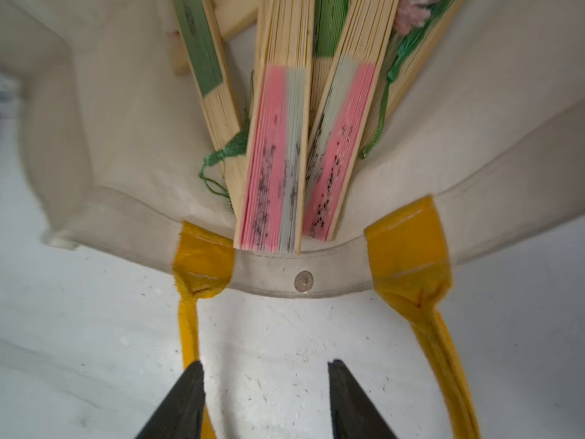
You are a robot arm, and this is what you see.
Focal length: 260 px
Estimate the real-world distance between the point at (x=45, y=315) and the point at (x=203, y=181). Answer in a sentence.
From the point at (x=45, y=315) to the point at (x=203, y=181) it is 201 mm.
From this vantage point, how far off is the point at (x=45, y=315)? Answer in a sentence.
By my estimate, the point at (x=45, y=315) is 221 mm from the camera.
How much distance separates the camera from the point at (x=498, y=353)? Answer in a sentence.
The scene depth at the point at (x=498, y=353) is 170 mm.
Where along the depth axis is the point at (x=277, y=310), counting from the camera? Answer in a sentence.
The point at (x=277, y=310) is at a depth of 192 mm.
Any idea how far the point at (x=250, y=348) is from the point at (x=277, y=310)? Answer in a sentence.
The vector from the point at (x=250, y=348) to the point at (x=277, y=310) has a length of 32 mm.
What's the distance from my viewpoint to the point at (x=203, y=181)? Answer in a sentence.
The point at (x=203, y=181) has a depth from the camera of 184 mm.
